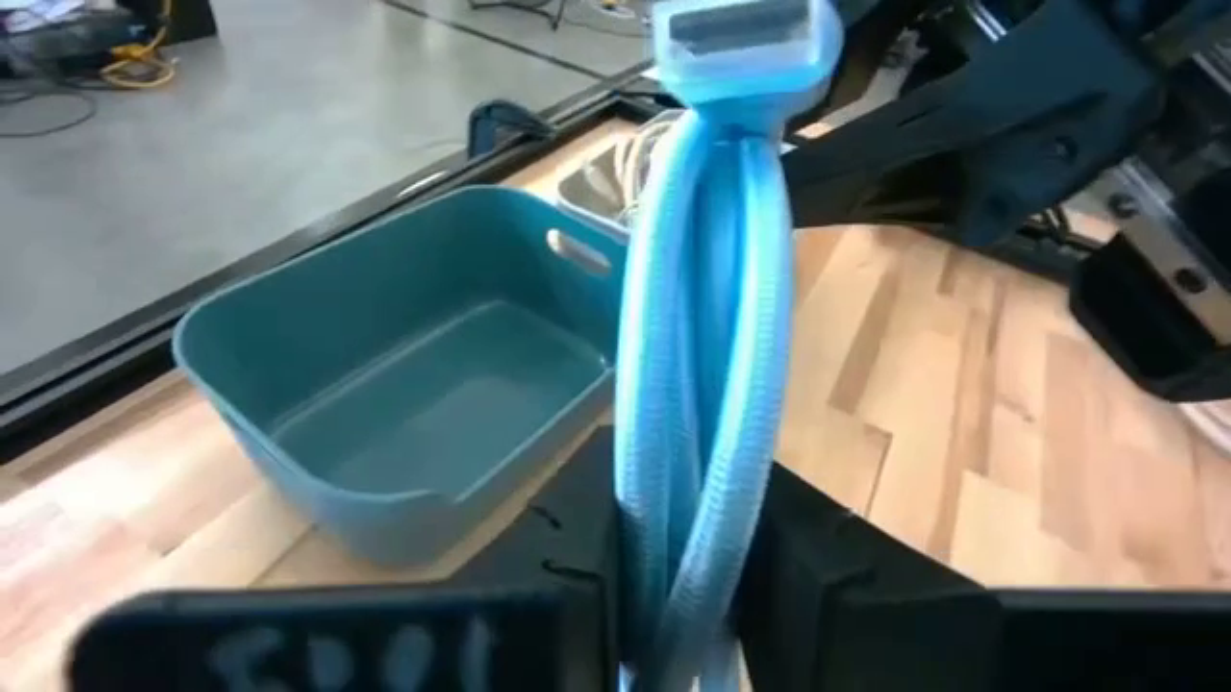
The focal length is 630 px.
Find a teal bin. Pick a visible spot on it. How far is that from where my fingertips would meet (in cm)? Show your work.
Where the fingertips would meet: at (679, 461), depth ≈ 11.0 cm
Teal bin: at (399, 364), depth ≈ 35.9 cm
Forward = object depth - fingertip depth = 35.9 - 11.0 = 24.9 cm
Right of the fingertips ≈ -13.8 cm
Down from the fingertips ≈ -1.2 cm
Total distance = sqrt(forward^2 + right^2 + down^2) = sqrt(24.9^2 + (-13.8)^2 + (-1.2)^2) = 28.5 cm
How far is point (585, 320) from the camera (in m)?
0.38
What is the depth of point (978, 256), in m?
0.56
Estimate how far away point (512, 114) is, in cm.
56.0
